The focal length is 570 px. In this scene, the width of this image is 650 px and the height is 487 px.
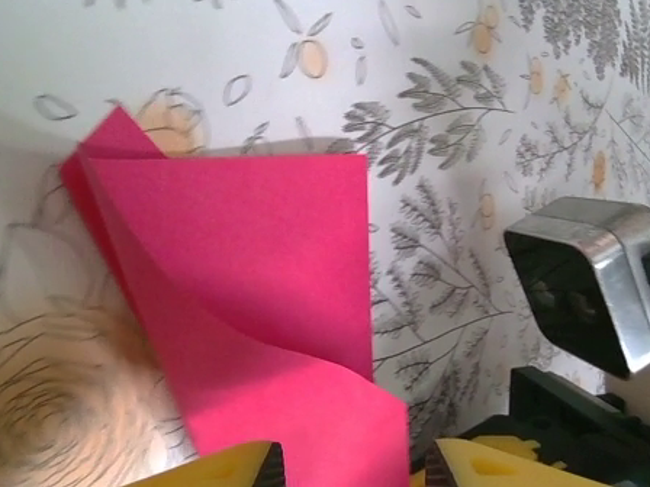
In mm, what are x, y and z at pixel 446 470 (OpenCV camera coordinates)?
(17, 32, 79)

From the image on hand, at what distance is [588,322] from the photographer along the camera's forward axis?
0.146 meters

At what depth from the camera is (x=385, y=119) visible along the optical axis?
16.4cm

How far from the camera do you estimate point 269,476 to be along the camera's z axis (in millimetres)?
84

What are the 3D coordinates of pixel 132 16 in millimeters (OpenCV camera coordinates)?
(-36, -42, 107)

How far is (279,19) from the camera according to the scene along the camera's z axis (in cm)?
13.3

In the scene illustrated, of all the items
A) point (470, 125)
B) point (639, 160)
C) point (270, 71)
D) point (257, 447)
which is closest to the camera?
point (257, 447)

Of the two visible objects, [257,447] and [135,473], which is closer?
[257,447]

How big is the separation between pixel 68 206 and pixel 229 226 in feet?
0.109

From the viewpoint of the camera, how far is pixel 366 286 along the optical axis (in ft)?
0.506

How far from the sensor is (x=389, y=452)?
143 mm

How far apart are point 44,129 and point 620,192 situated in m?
0.324

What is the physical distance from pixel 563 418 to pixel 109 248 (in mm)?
145

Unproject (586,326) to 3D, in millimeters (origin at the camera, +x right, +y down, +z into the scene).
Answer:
(70, 22, 148)

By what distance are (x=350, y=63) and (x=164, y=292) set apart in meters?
0.080

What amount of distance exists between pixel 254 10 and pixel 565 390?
0.148 meters

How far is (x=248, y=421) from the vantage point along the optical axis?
0.125 meters

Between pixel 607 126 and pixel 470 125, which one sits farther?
pixel 607 126

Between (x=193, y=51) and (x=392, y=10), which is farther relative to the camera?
(x=392, y=10)

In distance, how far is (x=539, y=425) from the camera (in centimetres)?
17.4

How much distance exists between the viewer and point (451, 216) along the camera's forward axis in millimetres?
193

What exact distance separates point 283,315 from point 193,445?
0.113 ft

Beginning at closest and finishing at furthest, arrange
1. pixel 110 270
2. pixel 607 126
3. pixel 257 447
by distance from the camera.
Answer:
pixel 257 447 → pixel 110 270 → pixel 607 126
